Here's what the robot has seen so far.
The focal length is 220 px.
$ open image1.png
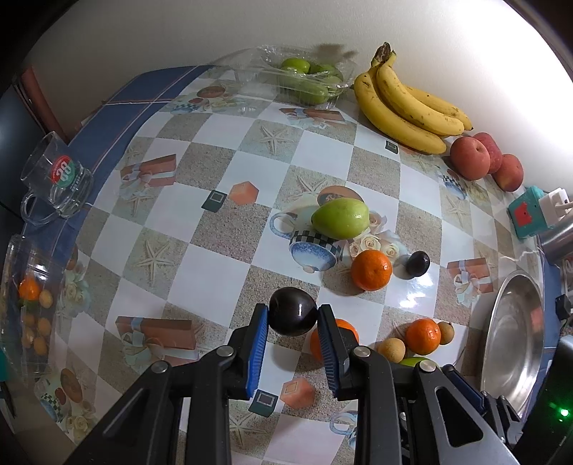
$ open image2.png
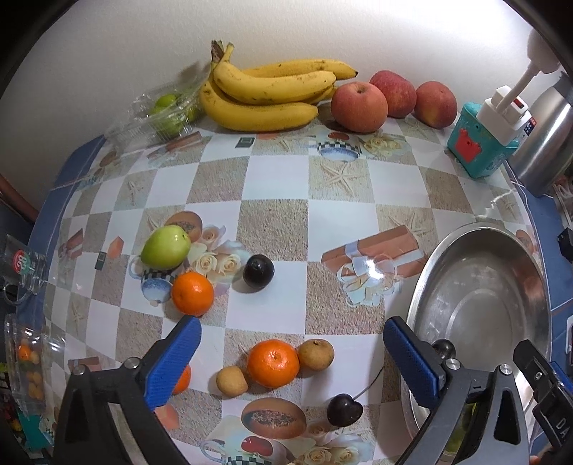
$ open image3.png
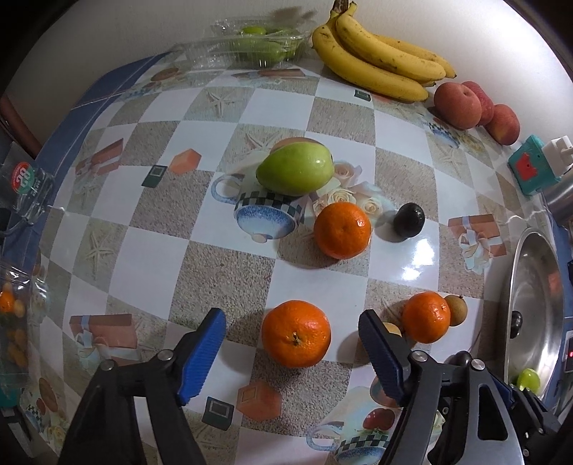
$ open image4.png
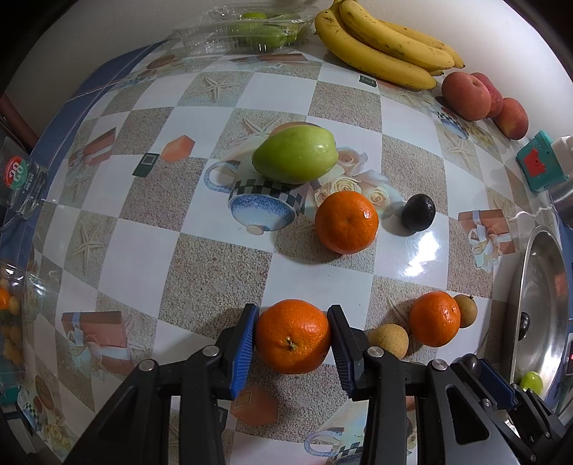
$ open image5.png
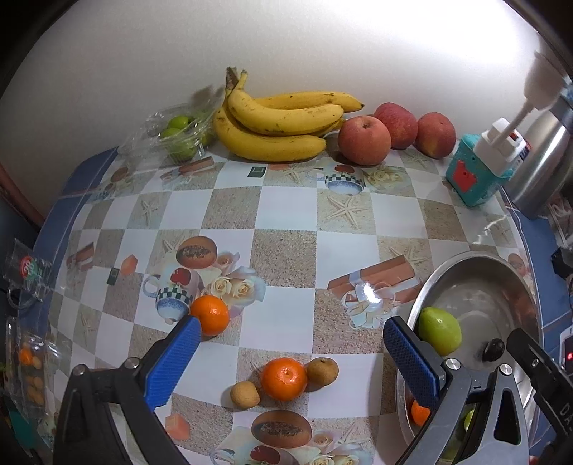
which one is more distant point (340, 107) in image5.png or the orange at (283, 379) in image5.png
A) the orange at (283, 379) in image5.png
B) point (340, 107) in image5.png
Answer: B) point (340, 107) in image5.png
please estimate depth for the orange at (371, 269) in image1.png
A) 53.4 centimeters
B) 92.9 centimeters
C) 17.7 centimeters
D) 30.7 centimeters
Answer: C) 17.7 centimeters
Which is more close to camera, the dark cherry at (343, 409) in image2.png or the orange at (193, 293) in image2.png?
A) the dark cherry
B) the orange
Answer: A) the dark cherry
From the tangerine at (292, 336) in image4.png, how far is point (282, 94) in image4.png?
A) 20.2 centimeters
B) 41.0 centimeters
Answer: A) 20.2 centimeters
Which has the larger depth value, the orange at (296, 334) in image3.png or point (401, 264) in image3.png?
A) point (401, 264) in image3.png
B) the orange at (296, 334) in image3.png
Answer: A) point (401, 264) in image3.png
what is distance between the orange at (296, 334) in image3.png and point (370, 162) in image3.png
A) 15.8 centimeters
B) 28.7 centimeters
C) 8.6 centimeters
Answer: A) 15.8 centimeters
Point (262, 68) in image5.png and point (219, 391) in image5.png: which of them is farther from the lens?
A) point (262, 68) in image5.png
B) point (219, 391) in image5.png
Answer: A) point (262, 68) in image5.png
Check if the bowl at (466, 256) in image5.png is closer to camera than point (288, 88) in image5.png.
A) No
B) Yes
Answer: B) Yes
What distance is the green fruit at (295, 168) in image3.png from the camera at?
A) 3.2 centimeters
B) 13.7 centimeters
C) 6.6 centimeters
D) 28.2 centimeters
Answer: B) 13.7 centimeters
